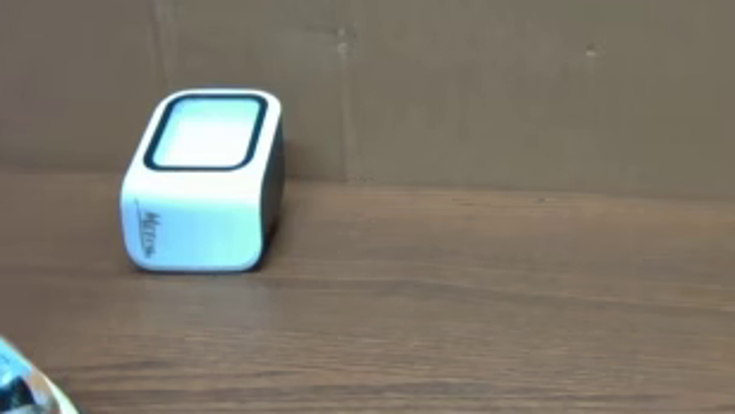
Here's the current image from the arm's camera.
depth reading for the spot at pixel [616, 326] (inches) = 17.4
depth reading for the spot at pixel [511, 65] (inches) = 23.2
depth reading for the spot at pixel [259, 41] (inches) = 24.8
depth reading for the spot at pixel [135, 8] (inches) = 25.4
depth reading for the spot at pixel [614, 317] (inches) = 17.7
depth reading for the spot at pixel [611, 185] (inches) = 24.0
direct distance the spot at pixel [135, 8]–the spot at pixel [180, 163] (inches) = 7.2
the spot at pixel [180, 163] z distance from camera (inches) = 20.8
